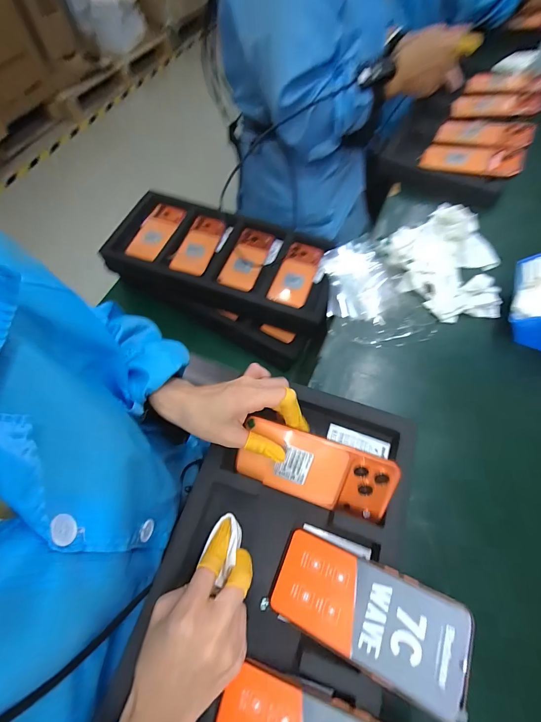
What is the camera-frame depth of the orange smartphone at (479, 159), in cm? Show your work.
Edges: (419, 159), (524, 165)
Actual size across the line of sight ≈ 19.6 cm
Size in the image = √((524 − 419)² + (165 − 159)²) = 105 px
Focal length ≈ 310 px
Depth = focal length × actual size / size in the image = 310 × 19.6 / 105 = 57.9 cm
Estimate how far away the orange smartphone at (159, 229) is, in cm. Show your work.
Edges: (172, 206), (137, 258)
Actual size across the line of sight ≈ 14.0 cm
Size in the image = √((172 − 137)² + (258 − 206)²) = 63 px
Depth = focal length × actual size / size in the image = 310 × 14.0 / 63 = 68.9 cm
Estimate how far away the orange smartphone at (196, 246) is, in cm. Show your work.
Edges: (212, 217), (183, 272)
Actual size across the line of sight ≈ 13.7 cm
Size in the image = √((212 − 183)² + (272 − 217)²) = 62 px
Depth = focal length × actual size / size in the image = 310 × 13.7 / 62 = 68.5 cm
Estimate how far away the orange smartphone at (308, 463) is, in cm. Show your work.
Edges: (238, 451), (390, 502)
Actual size across the line of sight ≈ 16.7 cm
Size in the image = √((390 − 238)² + (502 − 451)²) = 160 px
Depth = focal length × actual size / size in the image = 310 × 16.7 / 160 = 32.4 cm
